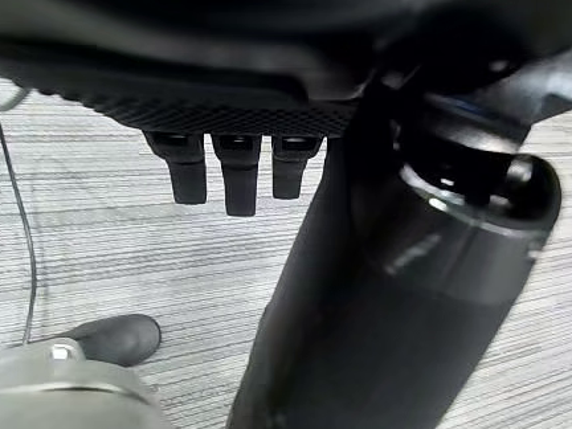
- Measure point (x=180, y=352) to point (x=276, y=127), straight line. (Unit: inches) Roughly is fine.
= 21
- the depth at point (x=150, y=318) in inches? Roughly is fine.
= 21
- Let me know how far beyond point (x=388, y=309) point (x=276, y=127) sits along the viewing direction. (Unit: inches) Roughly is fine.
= 1
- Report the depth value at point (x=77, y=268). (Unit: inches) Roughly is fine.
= 21
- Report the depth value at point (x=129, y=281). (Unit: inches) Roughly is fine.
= 21
